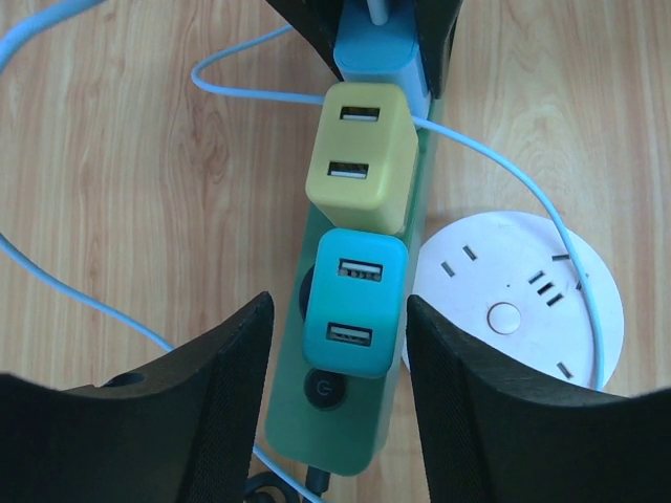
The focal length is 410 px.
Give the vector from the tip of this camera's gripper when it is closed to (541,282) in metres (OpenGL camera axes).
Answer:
(0.091, 0.008, -0.034)

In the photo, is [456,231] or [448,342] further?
[456,231]

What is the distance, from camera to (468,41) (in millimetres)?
230

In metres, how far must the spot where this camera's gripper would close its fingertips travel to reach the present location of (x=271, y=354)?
0.098

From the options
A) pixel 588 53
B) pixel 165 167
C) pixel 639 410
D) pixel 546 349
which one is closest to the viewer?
pixel 639 410

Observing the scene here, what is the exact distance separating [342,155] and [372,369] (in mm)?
62

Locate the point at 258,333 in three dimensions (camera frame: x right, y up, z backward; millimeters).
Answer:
(-26, -25, -127)

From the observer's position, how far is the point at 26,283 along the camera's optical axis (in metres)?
0.267

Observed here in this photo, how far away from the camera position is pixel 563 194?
21.2cm

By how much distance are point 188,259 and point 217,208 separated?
0.036 m

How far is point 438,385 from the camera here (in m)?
0.105

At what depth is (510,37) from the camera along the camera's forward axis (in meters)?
0.226

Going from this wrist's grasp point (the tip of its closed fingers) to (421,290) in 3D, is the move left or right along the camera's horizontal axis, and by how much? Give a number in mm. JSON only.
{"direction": "right", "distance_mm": 38}

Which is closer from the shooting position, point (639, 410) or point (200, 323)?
point (639, 410)

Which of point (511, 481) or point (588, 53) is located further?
point (588, 53)

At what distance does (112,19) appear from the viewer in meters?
0.276

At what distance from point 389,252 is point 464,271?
8.8 cm

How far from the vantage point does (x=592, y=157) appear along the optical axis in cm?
21.1

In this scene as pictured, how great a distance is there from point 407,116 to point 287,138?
13.0 cm

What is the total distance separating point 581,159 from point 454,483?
0.187 m

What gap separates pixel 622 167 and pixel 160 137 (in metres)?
0.267

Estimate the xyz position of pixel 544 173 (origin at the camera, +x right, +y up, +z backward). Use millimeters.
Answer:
(107, 43, -215)

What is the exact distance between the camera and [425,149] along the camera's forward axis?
0.527ft

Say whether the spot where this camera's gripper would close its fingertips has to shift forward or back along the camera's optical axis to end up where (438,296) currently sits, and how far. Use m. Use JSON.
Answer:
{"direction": "forward", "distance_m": 0.042}

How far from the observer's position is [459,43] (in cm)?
23.1

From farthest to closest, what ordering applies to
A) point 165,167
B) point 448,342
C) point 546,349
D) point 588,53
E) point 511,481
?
1. point 165,167
2. point 588,53
3. point 546,349
4. point 448,342
5. point 511,481

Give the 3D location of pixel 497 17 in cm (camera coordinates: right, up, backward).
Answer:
(8.7, 13.4, -22.8)
